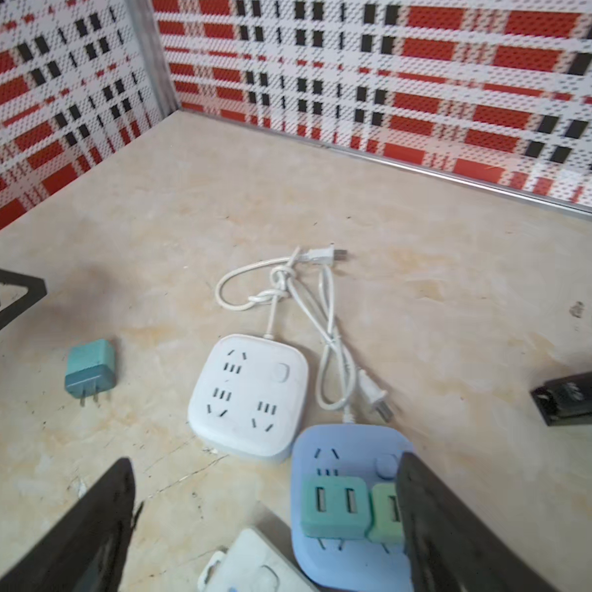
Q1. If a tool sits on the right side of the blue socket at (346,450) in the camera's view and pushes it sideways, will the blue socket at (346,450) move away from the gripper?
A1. no

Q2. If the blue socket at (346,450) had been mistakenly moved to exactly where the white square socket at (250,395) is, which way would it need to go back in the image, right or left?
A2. right

